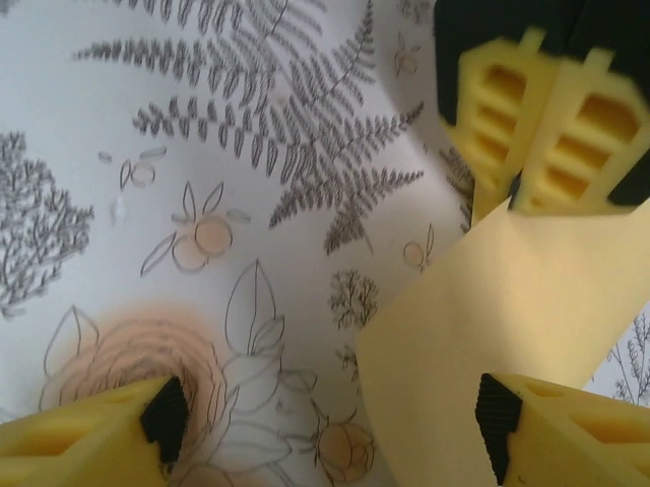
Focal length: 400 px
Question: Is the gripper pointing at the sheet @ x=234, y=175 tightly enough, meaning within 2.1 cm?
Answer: Nope.

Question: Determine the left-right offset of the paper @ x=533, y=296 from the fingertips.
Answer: Probably 7.3 cm right.

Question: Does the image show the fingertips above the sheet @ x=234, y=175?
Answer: Nope.

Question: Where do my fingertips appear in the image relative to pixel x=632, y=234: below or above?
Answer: In the image, the fingertips are below pixel x=632, y=234.

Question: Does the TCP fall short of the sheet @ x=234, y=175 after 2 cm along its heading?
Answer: Yep.

